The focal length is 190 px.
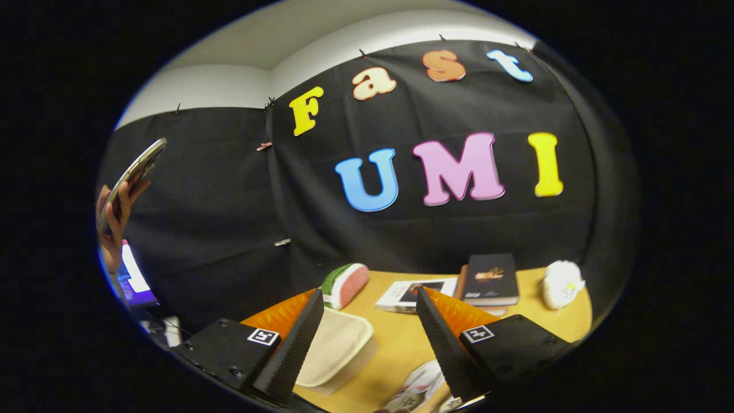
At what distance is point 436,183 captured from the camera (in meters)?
0.776

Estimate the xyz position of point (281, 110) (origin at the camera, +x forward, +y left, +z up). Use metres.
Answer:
(1.094, 0.684, 0.888)

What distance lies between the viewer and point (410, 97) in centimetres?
71.2

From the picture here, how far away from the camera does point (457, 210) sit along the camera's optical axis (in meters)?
0.760

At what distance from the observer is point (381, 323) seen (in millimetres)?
529

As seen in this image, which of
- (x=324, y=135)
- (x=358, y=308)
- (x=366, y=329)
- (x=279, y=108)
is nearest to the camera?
(x=366, y=329)

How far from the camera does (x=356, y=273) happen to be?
29.21 inches

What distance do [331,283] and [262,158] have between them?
110.5 centimetres

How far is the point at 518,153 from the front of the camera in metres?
0.575

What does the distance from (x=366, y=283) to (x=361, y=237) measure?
0.979 feet

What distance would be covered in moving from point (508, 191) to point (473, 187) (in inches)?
6.42

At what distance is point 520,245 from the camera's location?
649 millimetres

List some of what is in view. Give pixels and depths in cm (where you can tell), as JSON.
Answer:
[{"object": "storage box", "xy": [335, 349]}, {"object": "shoe", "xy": [421, 381]}, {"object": "desk", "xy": [402, 345], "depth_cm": 40.8}]

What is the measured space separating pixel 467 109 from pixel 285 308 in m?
0.920

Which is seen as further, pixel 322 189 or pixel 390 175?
pixel 322 189

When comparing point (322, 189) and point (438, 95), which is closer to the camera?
point (438, 95)

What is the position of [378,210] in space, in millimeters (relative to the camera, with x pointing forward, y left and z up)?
(933, -30, 20)

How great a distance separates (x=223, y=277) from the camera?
75.7 centimetres
